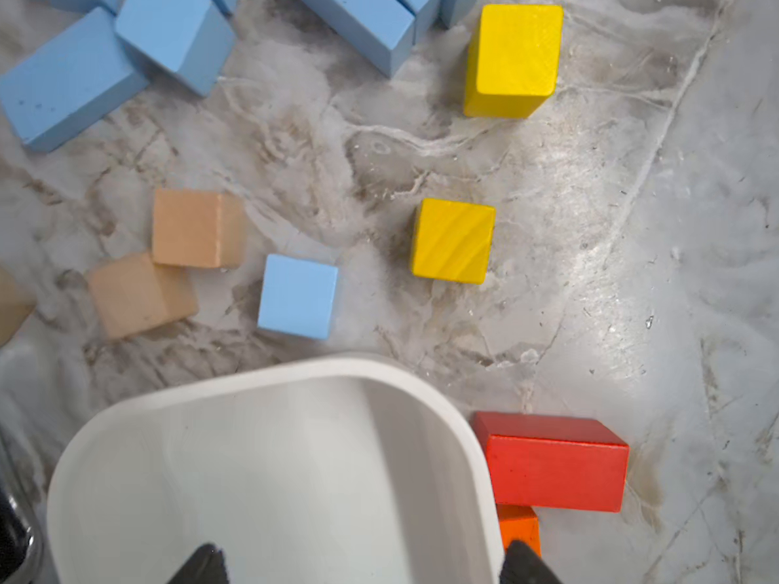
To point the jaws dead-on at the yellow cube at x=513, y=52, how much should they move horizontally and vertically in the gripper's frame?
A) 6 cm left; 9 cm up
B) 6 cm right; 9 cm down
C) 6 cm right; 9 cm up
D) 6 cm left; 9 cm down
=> C
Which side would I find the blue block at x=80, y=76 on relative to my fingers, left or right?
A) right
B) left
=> B
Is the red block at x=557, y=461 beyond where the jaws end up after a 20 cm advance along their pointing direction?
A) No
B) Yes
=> A
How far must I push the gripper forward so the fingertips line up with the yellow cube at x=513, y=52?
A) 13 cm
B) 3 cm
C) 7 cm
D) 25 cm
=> A
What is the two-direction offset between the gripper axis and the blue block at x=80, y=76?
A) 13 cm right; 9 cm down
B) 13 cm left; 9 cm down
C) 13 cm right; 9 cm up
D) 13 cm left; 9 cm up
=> D
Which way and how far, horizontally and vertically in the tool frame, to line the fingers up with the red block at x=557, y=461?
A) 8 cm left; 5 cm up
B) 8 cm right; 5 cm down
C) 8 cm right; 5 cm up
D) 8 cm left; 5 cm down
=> B
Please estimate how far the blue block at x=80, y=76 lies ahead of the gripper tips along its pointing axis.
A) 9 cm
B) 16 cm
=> B
